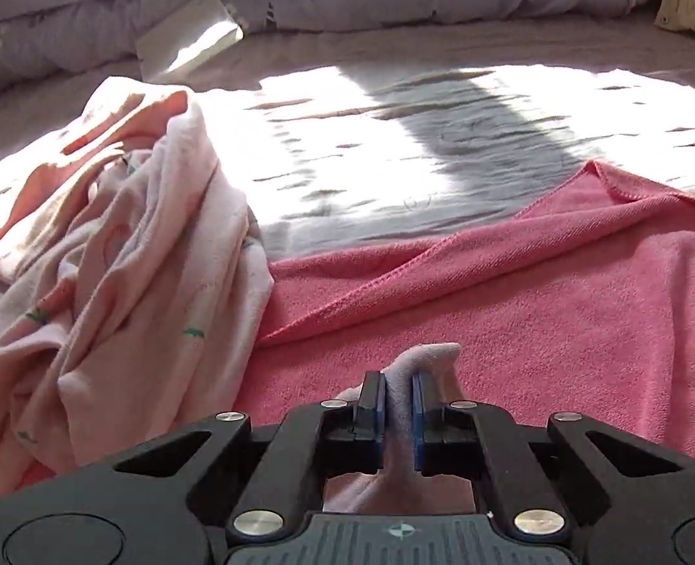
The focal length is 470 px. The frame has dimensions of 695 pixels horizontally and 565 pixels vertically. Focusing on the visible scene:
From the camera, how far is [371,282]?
0.261 meters

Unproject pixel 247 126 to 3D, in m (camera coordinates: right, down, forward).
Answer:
(-0.096, -0.145, 0.426)

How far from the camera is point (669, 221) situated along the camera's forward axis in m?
0.269

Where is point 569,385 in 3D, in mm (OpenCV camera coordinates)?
(105, 50, 207)

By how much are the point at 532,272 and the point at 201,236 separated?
19.3cm

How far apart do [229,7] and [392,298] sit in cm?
54.0

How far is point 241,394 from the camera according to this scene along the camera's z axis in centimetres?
23.0

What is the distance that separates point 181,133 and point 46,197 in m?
0.166

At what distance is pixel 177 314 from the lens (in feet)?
0.754

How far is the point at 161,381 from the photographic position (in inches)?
8.13

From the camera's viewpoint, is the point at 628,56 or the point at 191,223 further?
the point at 628,56

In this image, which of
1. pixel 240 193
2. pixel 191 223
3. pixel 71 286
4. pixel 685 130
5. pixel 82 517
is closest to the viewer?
pixel 82 517

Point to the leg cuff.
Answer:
[424, 360]

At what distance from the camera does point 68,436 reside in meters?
0.190

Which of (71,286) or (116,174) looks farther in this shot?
(116,174)

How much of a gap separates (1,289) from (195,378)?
0.212 meters

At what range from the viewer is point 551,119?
15.21 inches

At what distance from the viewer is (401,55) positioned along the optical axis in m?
0.514
